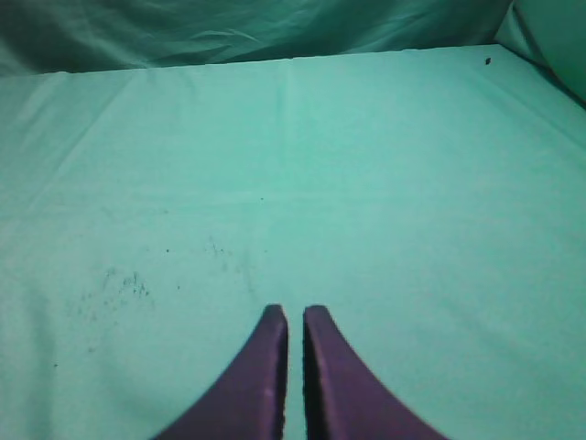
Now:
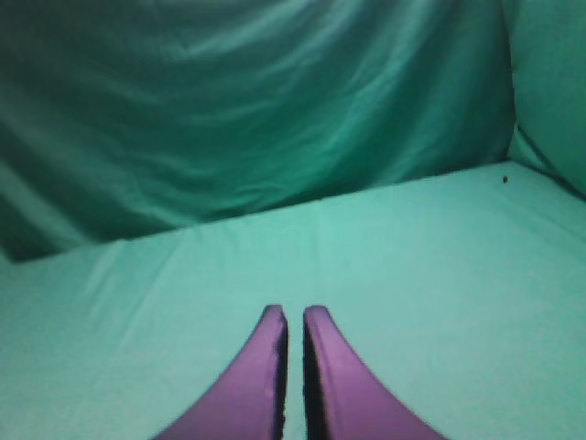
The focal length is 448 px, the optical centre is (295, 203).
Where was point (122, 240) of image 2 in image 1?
[64, 71]
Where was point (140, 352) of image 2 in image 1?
[78, 187]
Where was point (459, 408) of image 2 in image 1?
[402, 269]
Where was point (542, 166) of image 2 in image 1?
[528, 52]
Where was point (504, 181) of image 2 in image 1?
[487, 62]
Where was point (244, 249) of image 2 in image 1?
[201, 99]
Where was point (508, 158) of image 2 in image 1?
[495, 40]
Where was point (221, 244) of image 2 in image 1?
[176, 90]
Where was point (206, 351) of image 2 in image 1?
[151, 194]
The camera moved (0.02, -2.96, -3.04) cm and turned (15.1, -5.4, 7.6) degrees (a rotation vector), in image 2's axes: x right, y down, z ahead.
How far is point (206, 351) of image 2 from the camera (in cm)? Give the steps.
In image 1: (151, 194)
Lens distortion: small
Corrected for the turn = (151, 194) rotated by (-15.1, 5.4, -7.6) degrees = (200, 330)
Parallax in y = 330 - 351 = -21 px
Pixels from centre = 330 - 203 = 127 px
Depth = (focal length * move down - pixels from centre * move ahead) / parallax = (448 * (-2.96) - 127 * (-3.04)) / (-21) = (-1326.08 - (-386.08)) / (-21) = -940 / (-21) = 44.8 cm
